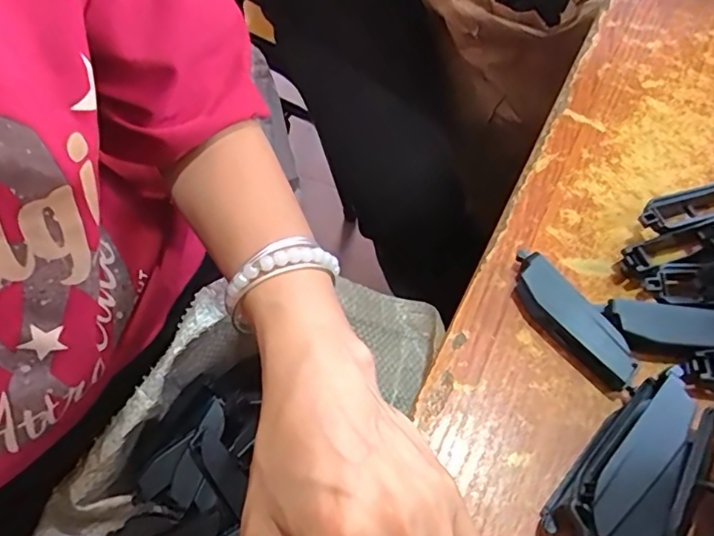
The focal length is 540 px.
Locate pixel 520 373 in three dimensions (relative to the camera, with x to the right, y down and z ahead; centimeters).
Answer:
(7.6, 4.9, 25.2)

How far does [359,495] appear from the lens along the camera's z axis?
0.187 m

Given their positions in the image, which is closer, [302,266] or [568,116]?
[302,266]

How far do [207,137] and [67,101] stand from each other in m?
0.093

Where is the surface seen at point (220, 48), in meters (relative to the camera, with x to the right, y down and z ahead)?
(-0.076, -0.122, 0.302)

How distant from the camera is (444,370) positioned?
254mm

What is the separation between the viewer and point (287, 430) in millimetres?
213

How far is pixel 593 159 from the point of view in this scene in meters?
0.310

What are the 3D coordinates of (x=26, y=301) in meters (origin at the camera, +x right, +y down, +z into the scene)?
(-0.153, 0.015, 0.252)

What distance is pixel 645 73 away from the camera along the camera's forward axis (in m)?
0.342

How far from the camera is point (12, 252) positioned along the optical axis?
0.776ft

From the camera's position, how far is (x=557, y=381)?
0.250 m

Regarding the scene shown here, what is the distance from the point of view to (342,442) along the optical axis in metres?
0.205

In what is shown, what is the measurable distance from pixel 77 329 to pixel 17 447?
0.072 meters

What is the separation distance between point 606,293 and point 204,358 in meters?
0.274

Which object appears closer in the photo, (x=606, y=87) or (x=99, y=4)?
(x=99, y=4)

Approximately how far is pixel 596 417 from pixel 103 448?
0.956ft

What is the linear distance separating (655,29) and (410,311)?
10.37 inches

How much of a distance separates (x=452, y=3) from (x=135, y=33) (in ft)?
1.047

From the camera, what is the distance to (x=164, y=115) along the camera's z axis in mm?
290

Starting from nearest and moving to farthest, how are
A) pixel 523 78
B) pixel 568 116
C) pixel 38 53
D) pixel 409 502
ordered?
1. pixel 409 502
2. pixel 38 53
3. pixel 568 116
4. pixel 523 78

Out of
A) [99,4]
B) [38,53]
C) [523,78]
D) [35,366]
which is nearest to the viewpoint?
[38,53]

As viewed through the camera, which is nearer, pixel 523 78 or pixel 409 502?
pixel 409 502
